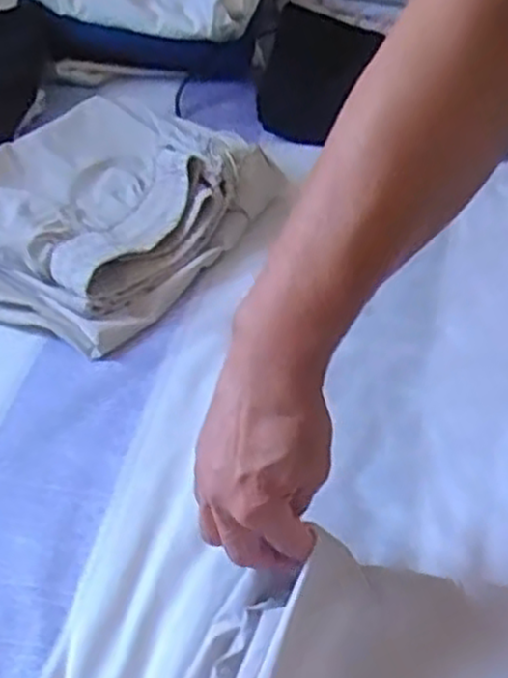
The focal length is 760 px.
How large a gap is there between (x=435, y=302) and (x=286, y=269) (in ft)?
0.95

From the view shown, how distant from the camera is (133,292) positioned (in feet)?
2.10

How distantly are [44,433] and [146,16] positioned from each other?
0.49 m

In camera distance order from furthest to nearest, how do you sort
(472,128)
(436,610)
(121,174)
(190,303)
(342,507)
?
1. (121,174)
2. (190,303)
3. (342,507)
4. (436,610)
5. (472,128)

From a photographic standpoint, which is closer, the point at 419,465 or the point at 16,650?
the point at 16,650

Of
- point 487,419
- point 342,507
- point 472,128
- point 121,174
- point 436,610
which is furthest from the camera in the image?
point 121,174

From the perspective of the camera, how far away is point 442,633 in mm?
413

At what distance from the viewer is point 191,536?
19.18 inches

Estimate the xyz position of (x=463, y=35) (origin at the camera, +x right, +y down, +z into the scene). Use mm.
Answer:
(87, -124, 334)

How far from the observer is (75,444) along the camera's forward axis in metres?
0.55

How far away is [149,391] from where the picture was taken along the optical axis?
58.4 cm

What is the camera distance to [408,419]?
0.56 metres

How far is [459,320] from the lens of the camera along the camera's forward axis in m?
0.62

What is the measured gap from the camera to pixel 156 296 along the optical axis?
64.2 centimetres

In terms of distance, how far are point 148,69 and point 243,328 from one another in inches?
22.62

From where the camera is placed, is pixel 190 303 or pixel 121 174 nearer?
pixel 190 303

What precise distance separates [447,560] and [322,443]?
153 mm

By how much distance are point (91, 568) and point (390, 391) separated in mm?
259

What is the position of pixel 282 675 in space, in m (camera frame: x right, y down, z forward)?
(0.015, 0.170, 0.363)

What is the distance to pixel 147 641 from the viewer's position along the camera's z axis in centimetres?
43.8

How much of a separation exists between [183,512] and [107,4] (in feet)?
1.91

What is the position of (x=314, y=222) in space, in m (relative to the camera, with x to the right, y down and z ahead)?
(0.029, -0.053, 0.371)

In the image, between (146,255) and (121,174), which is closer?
(146,255)
